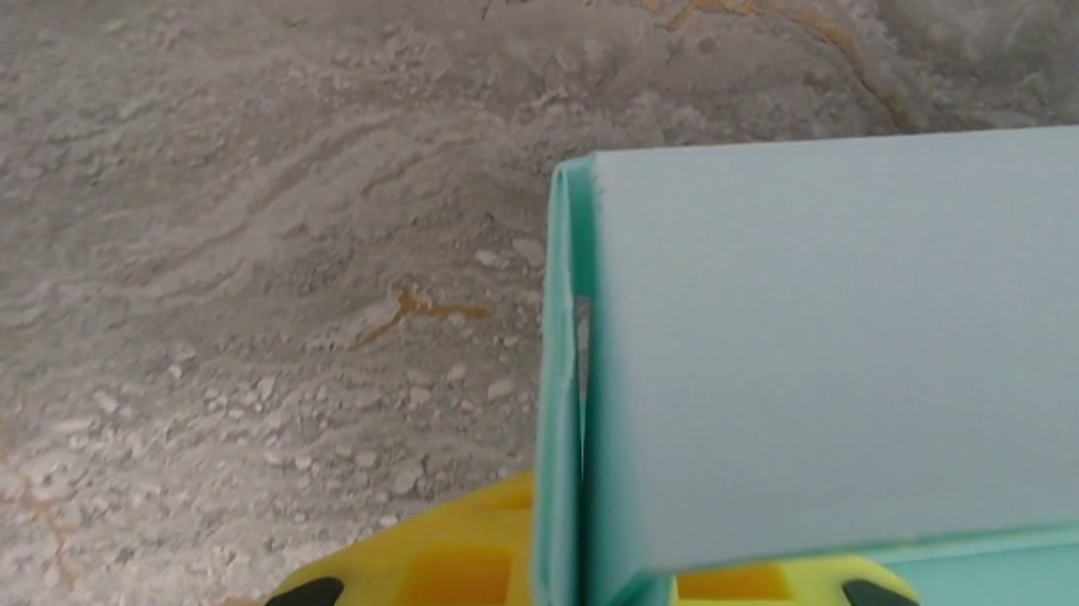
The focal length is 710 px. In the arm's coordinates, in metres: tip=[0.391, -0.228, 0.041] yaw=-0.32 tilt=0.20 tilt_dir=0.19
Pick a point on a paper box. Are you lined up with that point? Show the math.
Paper box: pixel (859, 353)
Where the gripper would land: (565, 406)
Error right in the picture ~ 0.022 m
Error up in the picture ~ 0.033 m
Picture right, in the arm's axes = (cos(yaw), sin(yaw)) = (cos(-0.32), sin(-0.32)) = (0.949, -0.315)
Picture up, in the arm's axes = (-sin(yaw), cos(yaw)) = (0.315, 0.949)
Move = error right * picture right + error up * picture up = 0.022 * (0.949, -0.315) + 0.033 * (0.315, 0.949) = (0.031, 0.024) m
New position = tip + move = (0.391, -0.228) + (0.031, 0.024) = (0.422, -0.204) m
Length of the move = sqrt(0.031**2 + 0.024**2) = 0.039 m
Lined up (within 0.02 m)? 0.039 >= 0.02, so no
